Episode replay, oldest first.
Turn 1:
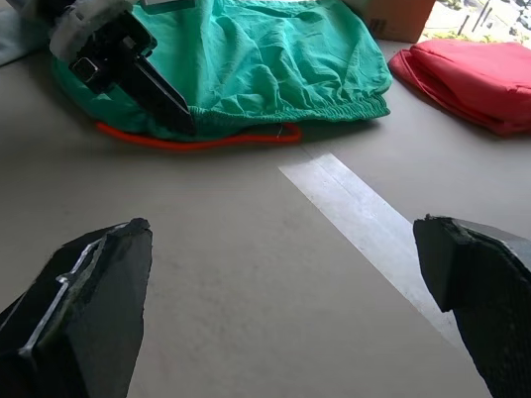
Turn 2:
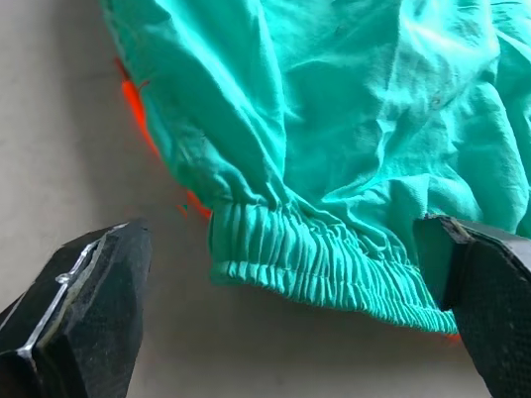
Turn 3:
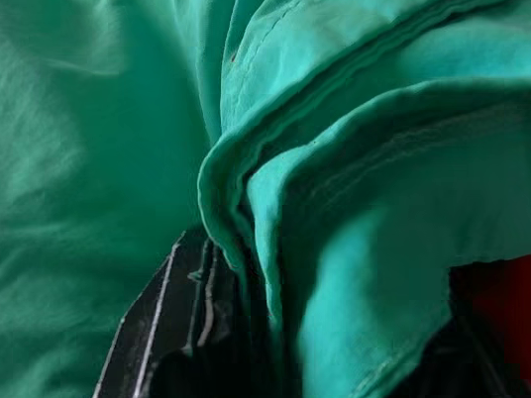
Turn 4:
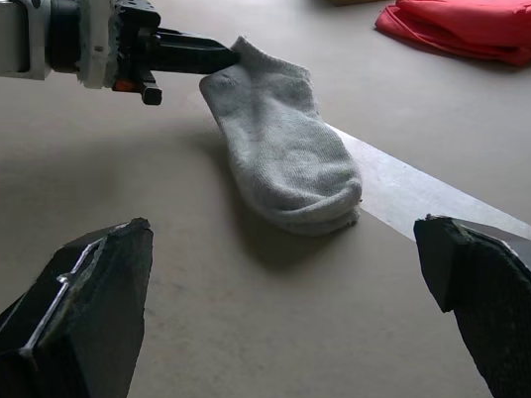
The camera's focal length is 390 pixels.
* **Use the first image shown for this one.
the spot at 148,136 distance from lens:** 318 millimeters
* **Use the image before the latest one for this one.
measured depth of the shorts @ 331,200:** 62 millimeters
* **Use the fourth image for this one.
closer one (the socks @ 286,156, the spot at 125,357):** the spot at 125,357
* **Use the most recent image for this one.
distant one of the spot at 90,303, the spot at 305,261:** the spot at 305,261
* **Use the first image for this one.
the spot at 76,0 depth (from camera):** 268 millimeters
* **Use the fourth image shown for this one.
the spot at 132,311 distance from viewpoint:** 82 millimeters
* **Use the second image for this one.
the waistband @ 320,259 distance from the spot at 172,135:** 59 millimeters
